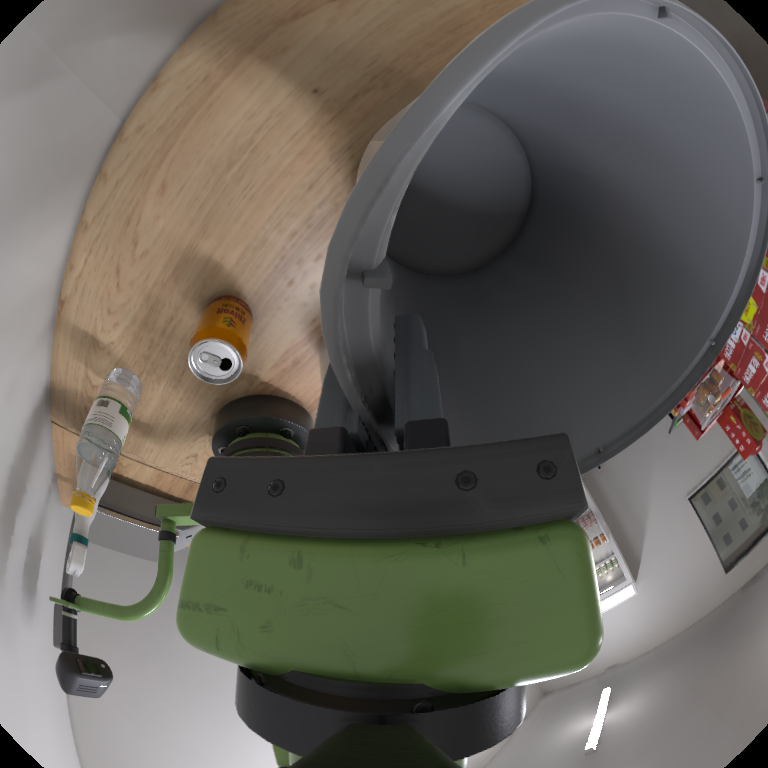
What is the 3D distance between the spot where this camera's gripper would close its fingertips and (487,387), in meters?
0.14

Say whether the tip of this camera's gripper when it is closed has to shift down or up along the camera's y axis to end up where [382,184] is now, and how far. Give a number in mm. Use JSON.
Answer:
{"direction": "up", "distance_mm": 20}

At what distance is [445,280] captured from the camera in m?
0.34

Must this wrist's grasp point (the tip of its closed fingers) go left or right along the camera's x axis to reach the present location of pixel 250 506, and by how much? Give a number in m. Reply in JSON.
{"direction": "left", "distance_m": 0.034}

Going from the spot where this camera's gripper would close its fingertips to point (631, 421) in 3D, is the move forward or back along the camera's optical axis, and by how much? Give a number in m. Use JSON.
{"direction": "forward", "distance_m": 0.065}

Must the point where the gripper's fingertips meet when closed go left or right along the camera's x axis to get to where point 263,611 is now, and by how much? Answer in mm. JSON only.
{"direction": "left", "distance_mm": 27}

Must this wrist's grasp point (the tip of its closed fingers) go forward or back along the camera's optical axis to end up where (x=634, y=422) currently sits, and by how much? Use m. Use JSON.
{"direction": "forward", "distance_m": 0.064}

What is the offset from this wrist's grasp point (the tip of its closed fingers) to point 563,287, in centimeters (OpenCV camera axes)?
(18.2, -8.6, 14.1)

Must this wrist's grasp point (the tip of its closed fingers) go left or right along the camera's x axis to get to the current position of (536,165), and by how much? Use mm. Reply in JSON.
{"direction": "right", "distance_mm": 164}

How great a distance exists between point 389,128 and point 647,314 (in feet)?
0.82

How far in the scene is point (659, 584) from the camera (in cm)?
199.5

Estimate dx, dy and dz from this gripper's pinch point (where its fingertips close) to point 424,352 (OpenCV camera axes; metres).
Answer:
(0.010, 0.003, -0.032)

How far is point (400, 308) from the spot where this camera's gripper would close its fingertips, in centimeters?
12.3

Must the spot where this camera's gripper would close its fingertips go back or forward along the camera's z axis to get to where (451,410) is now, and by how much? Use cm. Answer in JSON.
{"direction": "forward", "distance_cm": 7.1}

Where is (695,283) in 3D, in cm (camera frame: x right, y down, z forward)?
(24.5, -7.9, 14.5)

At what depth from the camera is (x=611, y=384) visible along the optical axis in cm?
21.7

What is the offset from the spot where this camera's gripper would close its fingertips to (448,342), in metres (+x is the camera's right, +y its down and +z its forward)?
(0.054, -0.023, 0.133)

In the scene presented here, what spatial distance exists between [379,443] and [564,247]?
0.31 meters

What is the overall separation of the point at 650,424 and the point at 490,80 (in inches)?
11.42

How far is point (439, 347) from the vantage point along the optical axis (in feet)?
0.82
